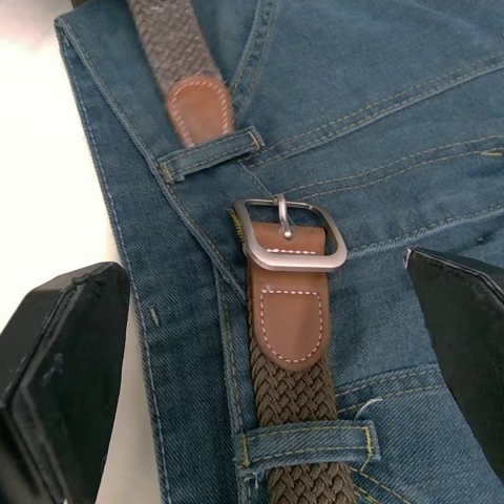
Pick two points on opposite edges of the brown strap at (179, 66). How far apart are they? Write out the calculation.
Physical span ≈ 3.0 cm
Opposite edges: (154, 76), (210, 54)
Span in pixels = sqrt((210 - 154)^2 + (76 - 54)^2) = 60 px
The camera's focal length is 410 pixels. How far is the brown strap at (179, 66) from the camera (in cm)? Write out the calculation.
Depth = focal length * physical span / span in pixels = 410 * 3.0 / 60 = 20.5 cm
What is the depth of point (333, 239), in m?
0.163
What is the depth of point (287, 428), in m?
0.133
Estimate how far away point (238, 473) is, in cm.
13.1
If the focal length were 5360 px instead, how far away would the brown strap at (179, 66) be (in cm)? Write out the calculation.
Depth = focal length * physical span / span in pixels = 5360 * 3.0 / 60 = 268.0 cm
